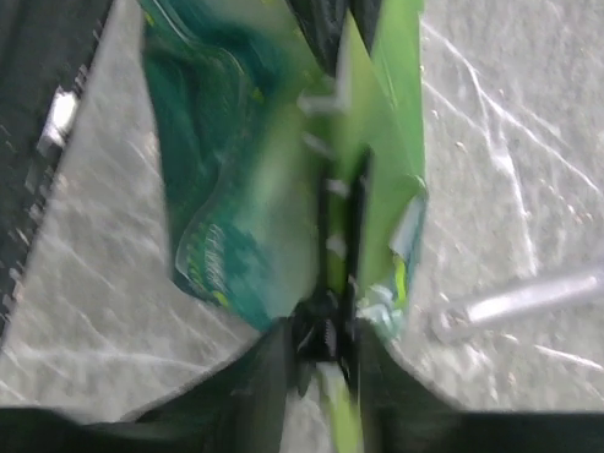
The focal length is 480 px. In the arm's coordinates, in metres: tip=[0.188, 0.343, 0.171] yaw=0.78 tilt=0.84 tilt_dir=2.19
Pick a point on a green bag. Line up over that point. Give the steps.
Green bag: pixel (255, 98)
Going straight down, the gripper lands at: (322, 330)
Error right in the picture: about -0.020 m
Error up in the picture: about 0.076 m
Picture right, in the arm's axes = (cos(yaw), sin(yaw)) = (cos(0.78), sin(0.78)) = (0.711, 0.703)
Picture up, in the arm's axes = (-sin(yaw), cos(yaw)) = (-0.703, 0.711)
Move = error right * picture right + error up * picture up = -0.020 * (0.711, 0.703) + 0.076 * (-0.703, 0.711) = (-0.068, 0.040) m
New position = tip + move = (0.188, 0.343) + (-0.068, 0.040) = (0.120, 0.383) m
Length of the move = sqrt((-0.068)^2 + 0.040^2) = 0.079 m
Already lined up (within 0.02 m)? 0.079 >= 0.02, so no
